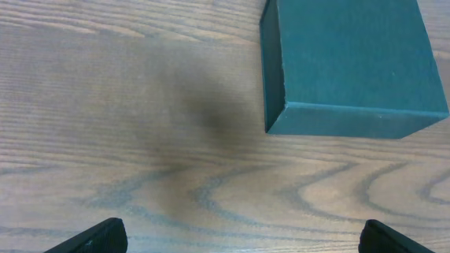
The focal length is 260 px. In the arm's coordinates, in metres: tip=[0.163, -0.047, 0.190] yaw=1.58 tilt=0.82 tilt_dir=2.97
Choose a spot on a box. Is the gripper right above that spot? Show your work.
Box: at (353, 83)
Spot straight below the gripper: (205, 232)
Offset right in the image ≈ 0.148 m
Offset up in the image ≈ 0.157 m
Image right, in the arm's axes = (cos(yaw), sin(yaw)) = (cos(1.58), sin(1.58)) = (-0.009, 1.000)
Image up, in the arm's axes = (-sin(yaw), cos(yaw)) = (-1.000, -0.009)
Move = offset right · image right + offset up · image up = 0.148 · (-0.009, 1.000) + 0.157 · (-1.000, -0.009) = (-0.158, 0.147) m
Goal = tip + move = (0.163, -0.047) + (-0.158, 0.147) = (0.005, 0.100) m
Length of the move = √((-0.158)² + 0.147²) = 0.216 m
Lined up (within 0.02 m)? 0.216 ≥ 0.02, so no
